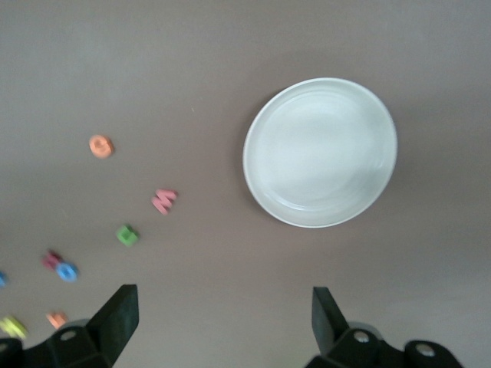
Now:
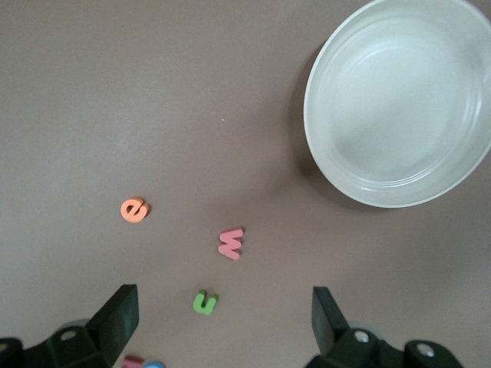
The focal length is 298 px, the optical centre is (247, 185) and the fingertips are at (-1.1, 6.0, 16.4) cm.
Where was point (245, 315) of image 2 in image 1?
[155, 256]
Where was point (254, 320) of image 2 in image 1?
[160, 263]
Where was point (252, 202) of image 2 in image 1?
[191, 178]
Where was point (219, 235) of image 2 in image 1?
[156, 190]
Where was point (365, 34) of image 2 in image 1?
[315, 95]
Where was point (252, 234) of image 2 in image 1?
[182, 200]
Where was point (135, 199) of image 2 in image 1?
[105, 139]
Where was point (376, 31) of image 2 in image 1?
[322, 96]
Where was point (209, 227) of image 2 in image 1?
[151, 182]
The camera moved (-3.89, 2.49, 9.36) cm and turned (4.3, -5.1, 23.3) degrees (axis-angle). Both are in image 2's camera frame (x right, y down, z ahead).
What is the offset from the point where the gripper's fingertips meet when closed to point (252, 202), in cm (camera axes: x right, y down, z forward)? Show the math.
In image 1: (191, 178)
Lens distortion: small
Without the rotation = (191, 178) rotated by (-4.3, 5.1, -23.3) degrees = (223, 217)
Shift in x = 223 - 252 = -29 px
Pixels from centre = 223 - 247 = -24 px
Depth = (focal length · move right - pixels from centre · move ahead) / shift = (298 · (-3.89) - (-24) · 9.36) / (-29) = (-1159.22 - (-224.64)) / (-29) = -934.58 / (-29) = 32.2 cm
Right of the camera = (x - centre x) · depth / focal length = (252 - 247) · 32.2 / 298 = 0.5 cm
Down from the camera = (y - centre y) · depth / focal length = (202 - 185) · 32.2 / 298 = 1.8 cm
Offset = (right, down, depth) - fingertips = (0.5, 1.8, 32.2) - (-1.1, 6.0, 16.4) = (1.6, -4.2, 15.8) cm
Is that point where the fingertips would close? no
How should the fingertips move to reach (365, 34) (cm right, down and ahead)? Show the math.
In image 1: (315, 95)
Lens distortion: small
Without the rotation = (315, 95) rotated by (-4.3, 5.1, -23.3) degrees = (304, 92)
Shift in x = 304 - 365 = -61 px
Pixels from centre = 304 - 247 = 57 px
Depth = (focal length · move right - pixels from centre · move ahead) / shift = (298 · (-3.89) - 57 · 9.36) / (-61) = (-1159.22 - 533.52) / (-61) = -1692.74 / (-61) = 27.7 cm
Right of the camera ≈ 11.1 cm
Down from the camera ≈ -14.2 cm
Offset = (right, down, depth) - fingertips = (11.1, -14.2, 27.7) - (-1.1, 6.0, 16.4) = (12.2, -20.2, 11.3) cm
Is that point where the fingertips would close? no
